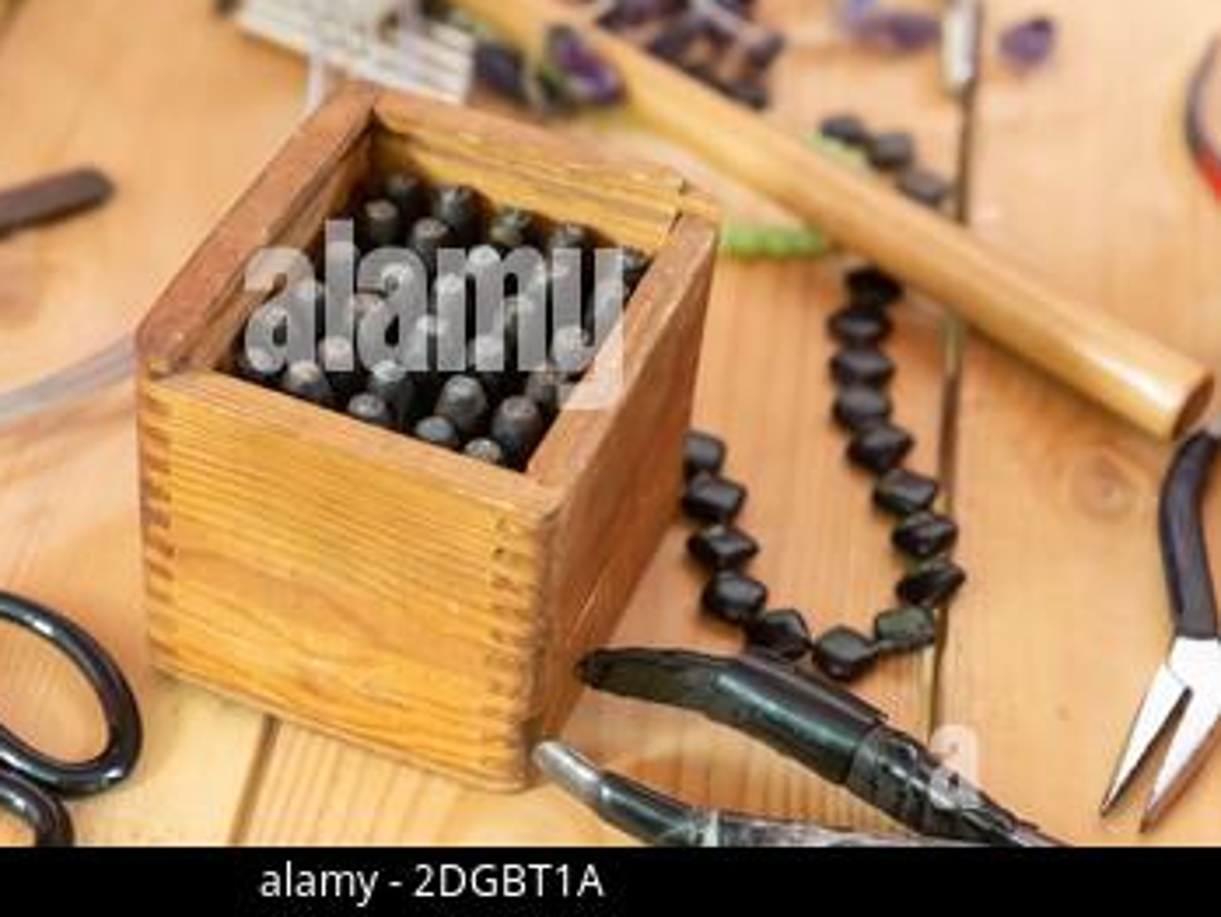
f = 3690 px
Measured in 3D, the distance from the black bead necklace at (886, 495) to the wooden box at (393, 512) is 13.3 cm.
The scene depth at the purple bead at (893, 29) is 85.9 cm.
From the lens, the wooden box is about 64.0 cm away.
The black bead necklace sits 73.1 cm from the camera.
The scene depth at the surface at (648, 225) is 68.5 cm.
